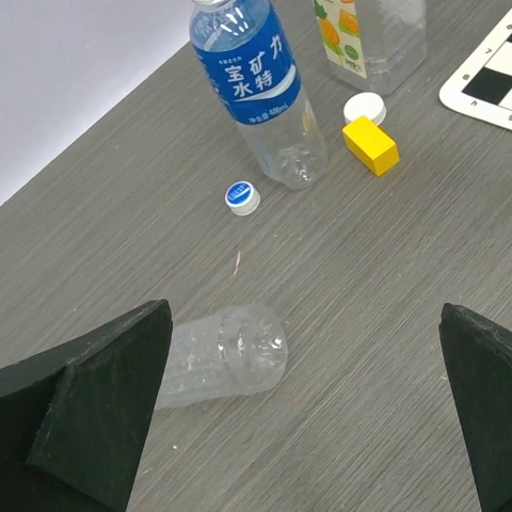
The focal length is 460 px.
Suppose a leash fixed at the camera lets a toy go as far as the bottle at (238, 40) at most. Could the toy get to the bluish-white cap at (241, 196)? no
Suppose we store range-from-camera for the bluish-white cap at (241, 196) and the bottle at (238, 40). Which gets the minimum of the two ranges, the bottle at (238, 40) or the bluish-white cap at (241, 196)? the bottle
From the camera's view, to sweep the bottle at (238, 40) away from the gripper, do you sweep to the right? no
